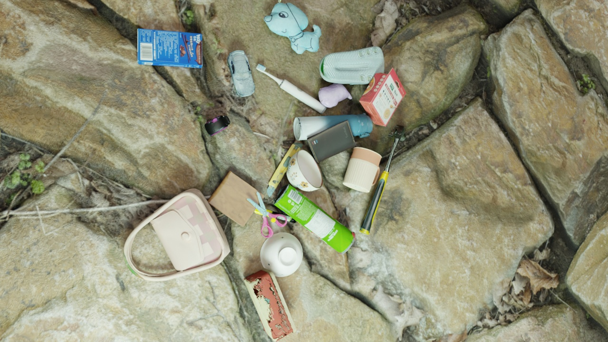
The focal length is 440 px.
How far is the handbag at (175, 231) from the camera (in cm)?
105.5
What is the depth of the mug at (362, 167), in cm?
122.3
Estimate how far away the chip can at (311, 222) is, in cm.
116.5
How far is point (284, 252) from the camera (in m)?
1.105
